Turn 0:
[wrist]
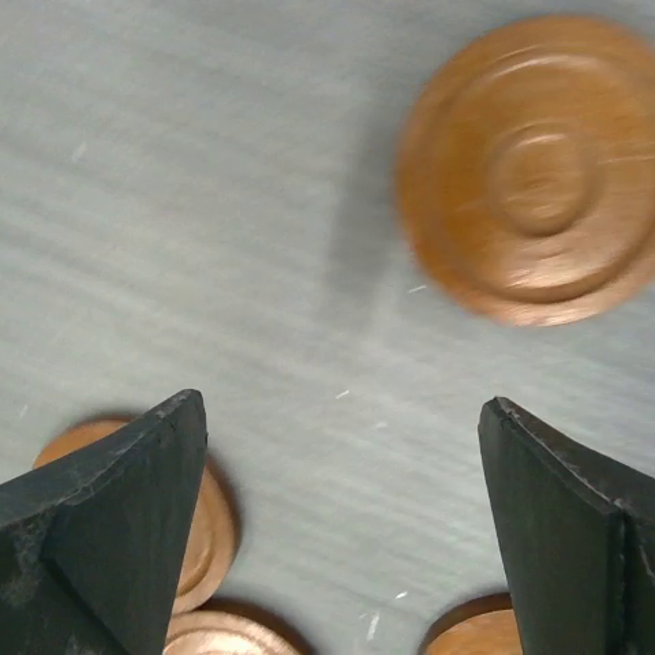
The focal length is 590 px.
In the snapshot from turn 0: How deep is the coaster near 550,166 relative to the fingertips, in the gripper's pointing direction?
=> 10.1 centimetres
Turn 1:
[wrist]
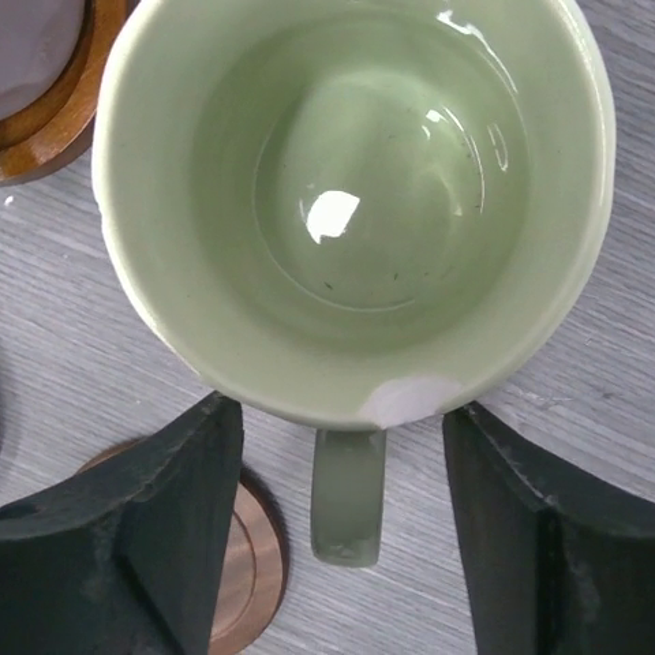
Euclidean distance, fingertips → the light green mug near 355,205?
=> 5.1 centimetres
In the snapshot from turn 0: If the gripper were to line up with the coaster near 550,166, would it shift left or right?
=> right
